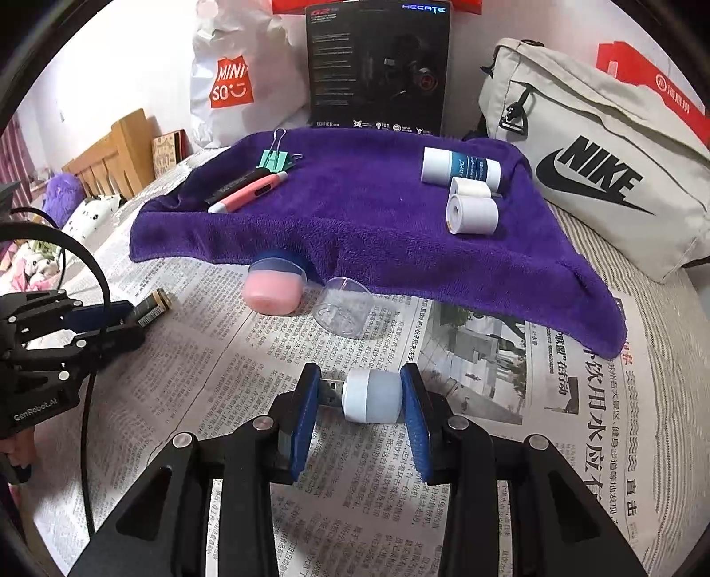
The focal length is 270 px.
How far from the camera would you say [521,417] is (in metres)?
0.11

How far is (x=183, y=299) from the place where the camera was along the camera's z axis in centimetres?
16.1

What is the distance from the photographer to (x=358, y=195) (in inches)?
8.97

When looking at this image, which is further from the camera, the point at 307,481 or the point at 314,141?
the point at 314,141

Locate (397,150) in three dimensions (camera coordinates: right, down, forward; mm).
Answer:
(42, -171, 273)

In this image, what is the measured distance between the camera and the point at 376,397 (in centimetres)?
10.1

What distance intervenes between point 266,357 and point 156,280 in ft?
0.43

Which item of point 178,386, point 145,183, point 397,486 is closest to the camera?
point 397,486

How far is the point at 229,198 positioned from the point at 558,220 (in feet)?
1.07

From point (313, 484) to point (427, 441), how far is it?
5.6cm

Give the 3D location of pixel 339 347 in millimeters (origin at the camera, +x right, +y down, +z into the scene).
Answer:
(-11, 23, 138)

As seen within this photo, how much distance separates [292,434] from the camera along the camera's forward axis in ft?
0.23

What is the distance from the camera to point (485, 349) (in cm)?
13.4

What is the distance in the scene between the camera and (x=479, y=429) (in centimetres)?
7.1

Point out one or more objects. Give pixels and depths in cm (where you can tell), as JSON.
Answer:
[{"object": "small white USB light", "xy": [372, 396], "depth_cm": 10.1}, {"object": "purple towel", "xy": [355, 213], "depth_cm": 20.8}, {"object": "clear plastic cup", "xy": [344, 309]}]

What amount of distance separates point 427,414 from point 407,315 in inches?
3.01

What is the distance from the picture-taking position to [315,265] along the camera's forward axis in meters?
0.16

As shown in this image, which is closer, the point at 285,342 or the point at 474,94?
the point at 285,342
